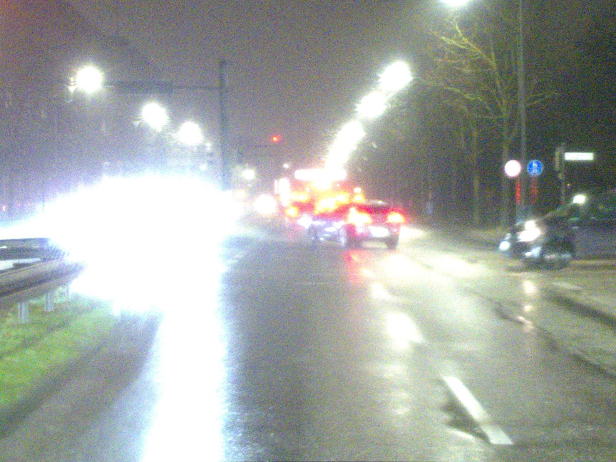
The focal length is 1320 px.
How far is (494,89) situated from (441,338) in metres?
38.9

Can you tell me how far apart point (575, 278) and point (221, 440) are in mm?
16461

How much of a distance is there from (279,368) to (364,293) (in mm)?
9114

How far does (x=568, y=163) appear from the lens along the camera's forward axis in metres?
45.8

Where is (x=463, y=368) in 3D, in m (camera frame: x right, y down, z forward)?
(1.46, 1.28, 12.35)

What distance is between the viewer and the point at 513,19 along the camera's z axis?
5601 centimetres

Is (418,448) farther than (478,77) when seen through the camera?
No

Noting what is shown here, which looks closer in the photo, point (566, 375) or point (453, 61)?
point (566, 375)

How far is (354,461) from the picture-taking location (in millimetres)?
7995

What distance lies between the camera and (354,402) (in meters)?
10.3

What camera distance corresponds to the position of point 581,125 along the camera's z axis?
45753mm

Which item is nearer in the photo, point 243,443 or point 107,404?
point 243,443

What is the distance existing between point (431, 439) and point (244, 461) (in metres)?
1.45

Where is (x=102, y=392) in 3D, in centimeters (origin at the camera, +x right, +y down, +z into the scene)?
(-167, 131, 1078)

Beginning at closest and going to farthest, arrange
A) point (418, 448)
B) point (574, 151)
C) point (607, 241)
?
point (418, 448) → point (607, 241) → point (574, 151)

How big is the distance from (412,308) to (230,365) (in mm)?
6314

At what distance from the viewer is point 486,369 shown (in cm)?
1229

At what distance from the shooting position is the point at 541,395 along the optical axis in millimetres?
10722

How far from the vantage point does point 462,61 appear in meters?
57.6

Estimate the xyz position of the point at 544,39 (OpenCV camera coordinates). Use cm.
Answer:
(1048, -841, 5817)

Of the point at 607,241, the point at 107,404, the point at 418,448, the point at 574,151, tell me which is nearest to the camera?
the point at 418,448

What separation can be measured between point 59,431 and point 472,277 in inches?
644

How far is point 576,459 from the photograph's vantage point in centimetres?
803
